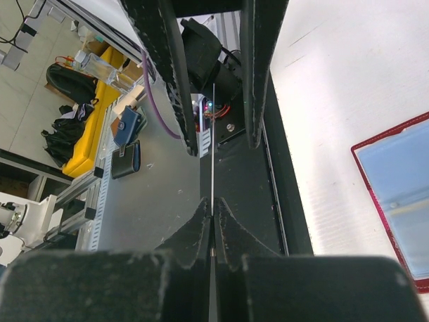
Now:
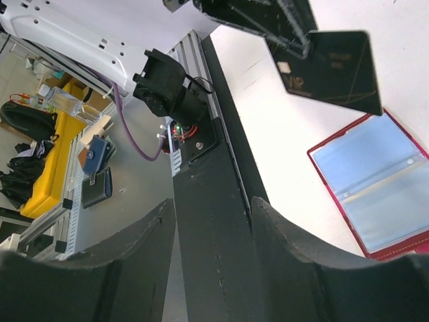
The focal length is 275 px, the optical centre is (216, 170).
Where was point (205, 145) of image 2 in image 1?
[237, 128]
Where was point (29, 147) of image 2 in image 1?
[71, 110]
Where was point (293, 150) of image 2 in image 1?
[334, 144]
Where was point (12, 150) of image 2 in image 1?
[56, 111]
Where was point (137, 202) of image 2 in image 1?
[163, 179]
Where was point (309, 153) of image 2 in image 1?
[354, 150]
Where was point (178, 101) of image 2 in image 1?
[211, 78]
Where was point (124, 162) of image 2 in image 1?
[153, 136]
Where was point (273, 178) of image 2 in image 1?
[308, 173]
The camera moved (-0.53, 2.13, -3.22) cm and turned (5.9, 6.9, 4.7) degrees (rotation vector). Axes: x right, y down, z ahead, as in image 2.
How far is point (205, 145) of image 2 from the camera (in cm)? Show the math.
Same point in image 1: (237, 128)
Lens distortion: small
Corrected for the turn = (237, 128) rotated by (-5.9, -6.9, -4.7) degrees = (201, 156)
Disparity in y = 156 - 145 = 11 px
Pixels from centre = 156 - 170 = -14 px
Depth = (focal length × move down - pixels from centre × move ahead) / disparity = (275 × 2.13 - (-14) × (-3.22)) / 11 = (585.75 - 45.08) / 11 = 540.67 / 11 = 49.2 cm
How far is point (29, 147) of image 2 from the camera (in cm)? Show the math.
Same point in image 1: (71, 110)
Lens distortion: small
Corrected for the turn = (71, 110) rotated by (-5.9, -6.9, -4.7) degrees = (25, 150)
Disparity in x = 25 - 29 = -4 px, too small to triangulate
Estimated depth ≈ 252.3 cm
